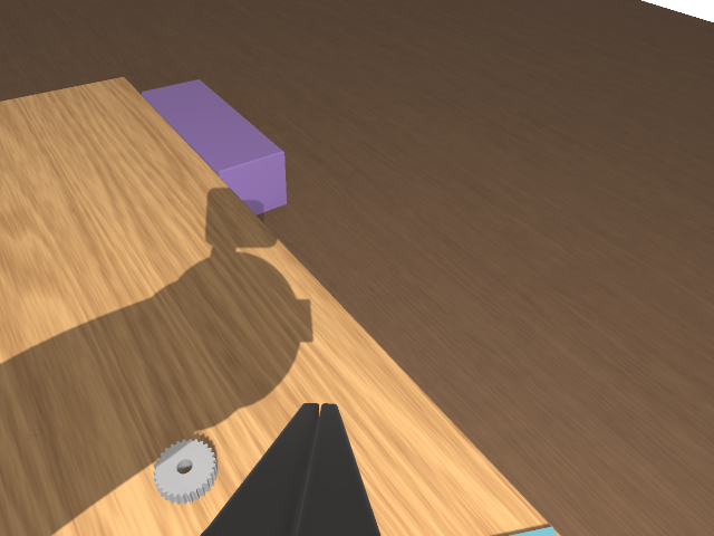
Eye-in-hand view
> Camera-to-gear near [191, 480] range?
0.34 m.
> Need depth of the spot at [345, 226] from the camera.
1.80 m.
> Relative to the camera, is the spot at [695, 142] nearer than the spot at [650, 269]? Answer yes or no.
No.
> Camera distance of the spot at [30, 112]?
0.70 m.
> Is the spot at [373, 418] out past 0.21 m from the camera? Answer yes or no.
Yes.
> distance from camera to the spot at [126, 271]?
0.49 m.
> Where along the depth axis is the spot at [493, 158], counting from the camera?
2.20 m.
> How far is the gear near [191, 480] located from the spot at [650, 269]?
1.77 m.
